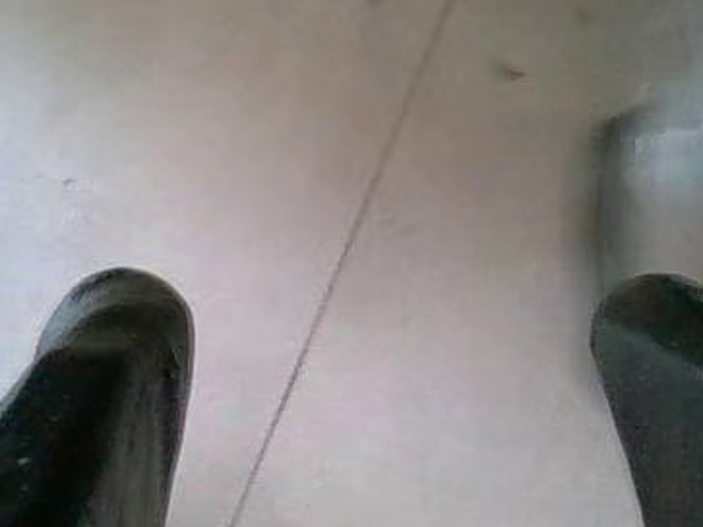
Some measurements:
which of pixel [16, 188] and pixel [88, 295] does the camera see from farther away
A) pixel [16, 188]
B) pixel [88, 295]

A)

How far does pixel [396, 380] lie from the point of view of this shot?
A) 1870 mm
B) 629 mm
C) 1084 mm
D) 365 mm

B)

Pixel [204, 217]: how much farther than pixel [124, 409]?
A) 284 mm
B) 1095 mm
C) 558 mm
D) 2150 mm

C)

